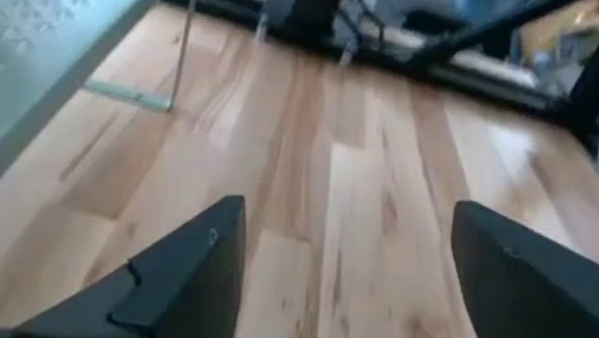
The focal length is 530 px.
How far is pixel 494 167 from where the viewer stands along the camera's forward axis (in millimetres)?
546

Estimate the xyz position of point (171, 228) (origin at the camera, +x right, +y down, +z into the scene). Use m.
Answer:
(-0.082, 0.038, 0.345)

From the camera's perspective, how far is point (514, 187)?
525mm

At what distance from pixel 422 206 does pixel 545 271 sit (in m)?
0.380

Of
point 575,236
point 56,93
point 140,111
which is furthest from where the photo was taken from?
point 575,236

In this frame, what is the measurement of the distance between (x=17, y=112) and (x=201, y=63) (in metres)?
0.410

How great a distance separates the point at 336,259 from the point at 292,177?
89 mm

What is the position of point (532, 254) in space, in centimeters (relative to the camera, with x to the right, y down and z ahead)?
(3.5, 1.3, 8.0)

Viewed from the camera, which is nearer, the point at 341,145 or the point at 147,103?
the point at 147,103

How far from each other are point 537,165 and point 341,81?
0.234m

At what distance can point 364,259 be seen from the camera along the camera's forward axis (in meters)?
0.373

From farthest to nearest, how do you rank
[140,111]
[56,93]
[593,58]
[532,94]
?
[532,94], [593,58], [140,111], [56,93]

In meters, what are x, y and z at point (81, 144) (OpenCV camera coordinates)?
(-0.157, -0.018, 0.384)

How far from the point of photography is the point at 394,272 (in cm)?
37.1

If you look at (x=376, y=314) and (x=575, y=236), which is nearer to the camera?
(x=376, y=314)

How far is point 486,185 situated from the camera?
51.1cm

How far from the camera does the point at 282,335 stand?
303mm

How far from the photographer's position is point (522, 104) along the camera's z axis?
694 mm

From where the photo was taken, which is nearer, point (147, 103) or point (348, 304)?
point (348, 304)

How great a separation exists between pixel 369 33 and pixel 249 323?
0.489 m

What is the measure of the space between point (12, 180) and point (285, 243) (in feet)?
0.588

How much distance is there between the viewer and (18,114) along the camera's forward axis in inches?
5.75

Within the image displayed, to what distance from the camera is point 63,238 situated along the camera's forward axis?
312mm
